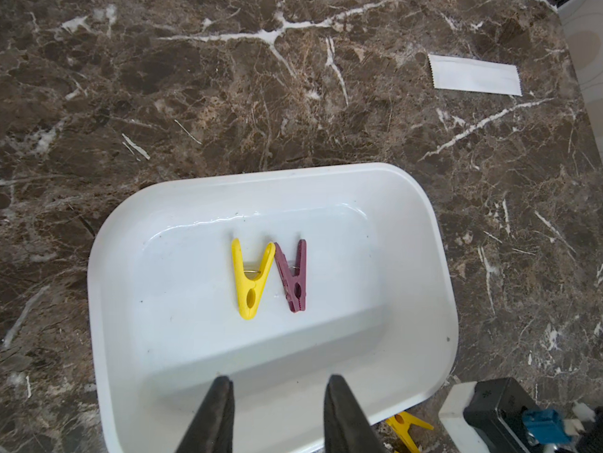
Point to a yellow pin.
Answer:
[251,278]

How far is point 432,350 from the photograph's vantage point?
0.259 meters

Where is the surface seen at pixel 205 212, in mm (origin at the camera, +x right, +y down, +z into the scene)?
(-74, -10, 231)

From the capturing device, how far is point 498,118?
41.2cm

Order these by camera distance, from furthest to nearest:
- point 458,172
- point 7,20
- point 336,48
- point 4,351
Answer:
point 458,172 > point 336,48 > point 7,20 > point 4,351

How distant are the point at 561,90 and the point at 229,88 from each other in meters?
0.492

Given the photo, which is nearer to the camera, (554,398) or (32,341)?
(32,341)

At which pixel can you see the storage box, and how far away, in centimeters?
[107,278], 16.0 centimeters

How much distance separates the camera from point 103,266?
0.510 feet

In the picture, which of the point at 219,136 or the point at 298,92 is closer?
the point at 219,136

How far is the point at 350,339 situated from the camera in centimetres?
27.9

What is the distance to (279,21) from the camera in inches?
11.75

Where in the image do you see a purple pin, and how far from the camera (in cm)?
[291, 278], 25.3 cm

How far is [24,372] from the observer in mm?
185

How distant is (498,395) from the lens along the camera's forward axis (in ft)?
0.625

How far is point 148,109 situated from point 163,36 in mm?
64

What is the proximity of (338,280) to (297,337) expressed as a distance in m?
0.060

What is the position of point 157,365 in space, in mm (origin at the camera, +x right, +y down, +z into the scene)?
(-102, 91, 213)

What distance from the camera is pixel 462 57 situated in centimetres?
40.2

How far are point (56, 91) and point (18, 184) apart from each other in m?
0.070
